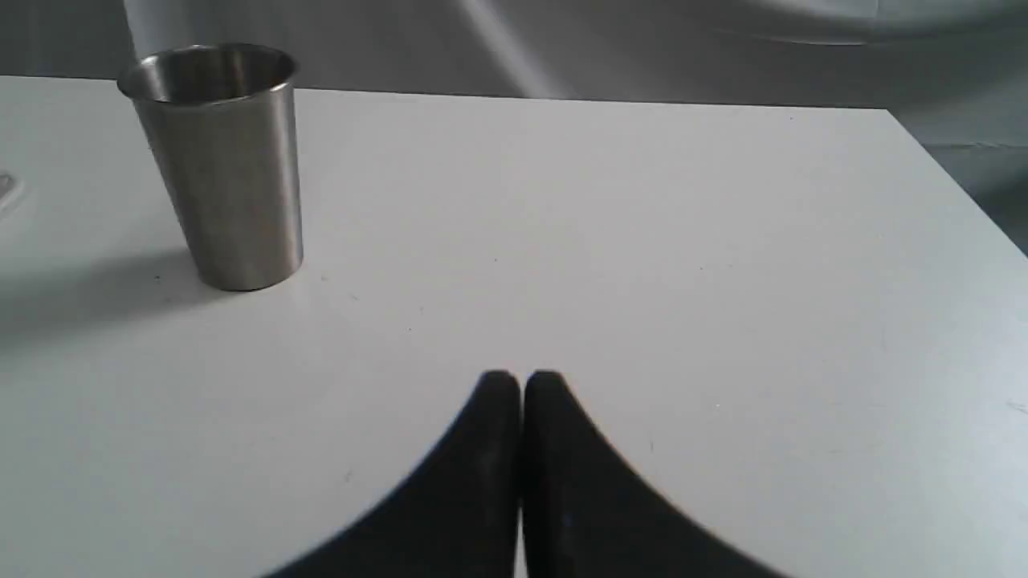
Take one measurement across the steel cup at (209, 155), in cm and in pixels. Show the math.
True span: about 13.9 cm
Edge pixels: (206, 46), (214, 286)
Span in the image = sqrt((214 - 206)^2 + (286 - 46)^2) = 240 px
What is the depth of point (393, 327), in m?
0.414
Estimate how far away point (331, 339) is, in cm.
40.4
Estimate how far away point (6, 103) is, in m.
0.659
